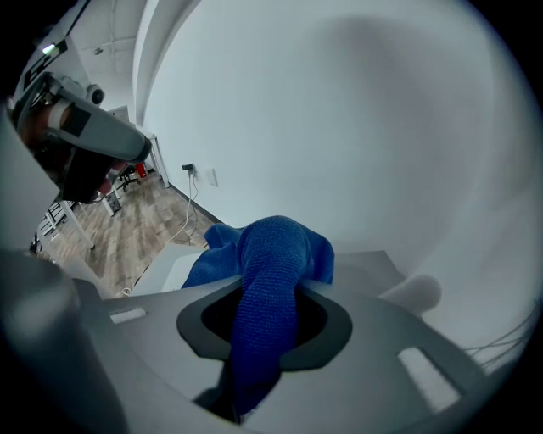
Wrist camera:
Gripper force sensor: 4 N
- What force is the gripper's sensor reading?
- 4 N
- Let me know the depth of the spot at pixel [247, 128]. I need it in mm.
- It's roughly 342 millimeters from the lens.
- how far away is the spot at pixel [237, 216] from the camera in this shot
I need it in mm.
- Around 612 millimeters.
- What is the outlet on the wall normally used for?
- Supplying electrical power
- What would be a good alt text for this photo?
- Wrist-camera view of a gripper with a blue cloth in front of a plain white wall.
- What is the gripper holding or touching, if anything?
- A blue cloth
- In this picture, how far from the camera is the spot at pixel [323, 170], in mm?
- Around 269 millimeters.
